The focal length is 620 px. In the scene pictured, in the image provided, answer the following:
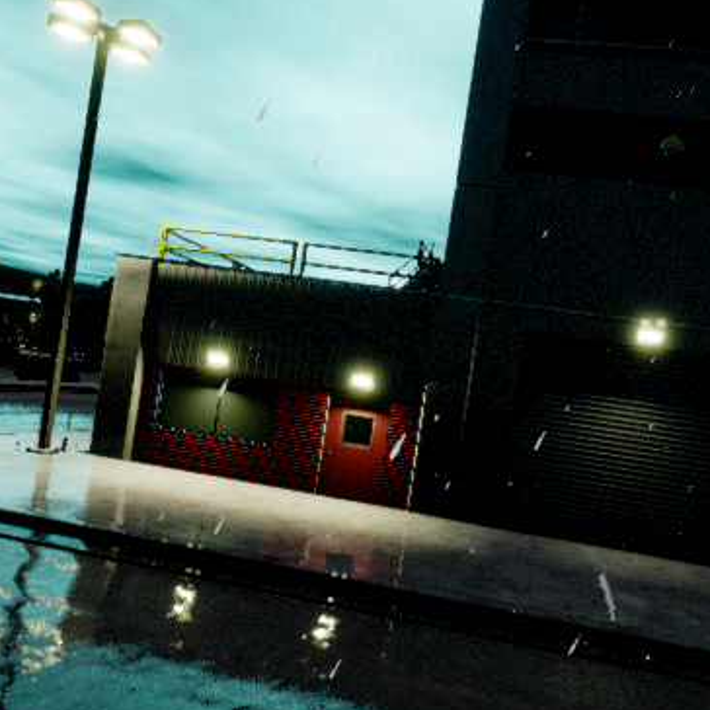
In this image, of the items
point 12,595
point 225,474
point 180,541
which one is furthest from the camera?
point 225,474

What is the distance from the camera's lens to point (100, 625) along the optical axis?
712 centimetres

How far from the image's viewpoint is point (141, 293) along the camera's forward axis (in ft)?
53.0

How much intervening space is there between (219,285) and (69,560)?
8064mm

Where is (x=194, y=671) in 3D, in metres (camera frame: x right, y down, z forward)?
(-1.52, 3.11, 6.21)

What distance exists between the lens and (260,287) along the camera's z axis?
15489 mm

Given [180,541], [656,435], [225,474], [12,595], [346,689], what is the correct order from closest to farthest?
[346,689] → [12,595] → [180,541] → [656,435] → [225,474]

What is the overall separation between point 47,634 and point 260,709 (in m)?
2.56

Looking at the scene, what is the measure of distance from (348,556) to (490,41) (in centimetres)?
1146

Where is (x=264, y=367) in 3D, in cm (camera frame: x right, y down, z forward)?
(-201, 37, 1529)

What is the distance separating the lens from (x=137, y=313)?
1615 cm

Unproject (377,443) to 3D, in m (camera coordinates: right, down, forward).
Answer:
(0.61, 2.11, 14.43)

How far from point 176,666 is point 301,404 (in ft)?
29.1

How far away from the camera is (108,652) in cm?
649

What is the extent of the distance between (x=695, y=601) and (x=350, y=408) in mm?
8281

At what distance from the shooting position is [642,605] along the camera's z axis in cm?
874

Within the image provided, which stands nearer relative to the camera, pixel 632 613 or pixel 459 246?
pixel 632 613

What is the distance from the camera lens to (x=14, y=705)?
5440 mm

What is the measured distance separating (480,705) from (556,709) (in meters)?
0.82

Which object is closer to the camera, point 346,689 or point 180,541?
point 346,689

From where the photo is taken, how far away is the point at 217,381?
1577cm

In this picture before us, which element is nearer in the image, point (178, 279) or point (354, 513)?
point (354, 513)

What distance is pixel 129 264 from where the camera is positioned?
53.5 ft
